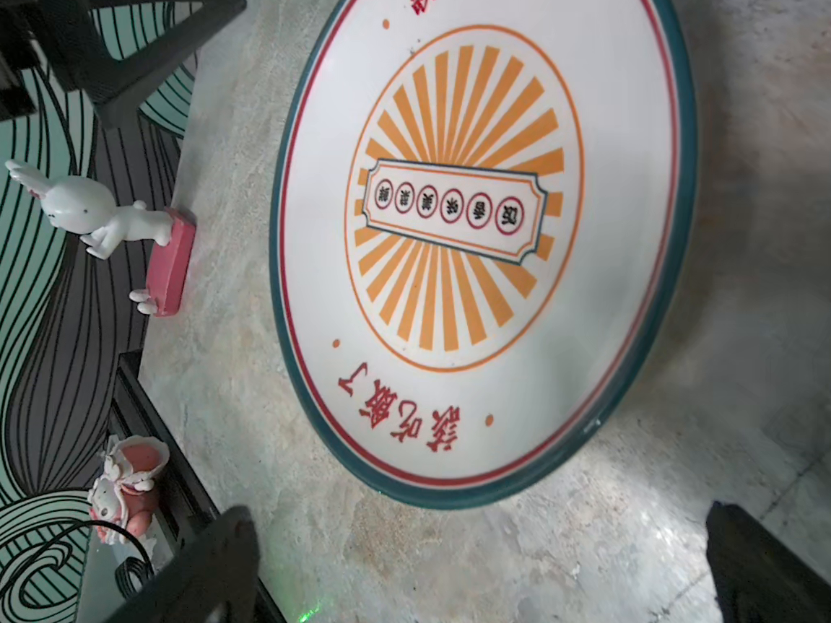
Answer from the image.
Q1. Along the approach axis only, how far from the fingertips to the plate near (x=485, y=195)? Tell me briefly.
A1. About 11 cm.

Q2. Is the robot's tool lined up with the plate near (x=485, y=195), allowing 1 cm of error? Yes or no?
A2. no

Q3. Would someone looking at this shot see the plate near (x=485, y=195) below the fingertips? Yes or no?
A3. No.

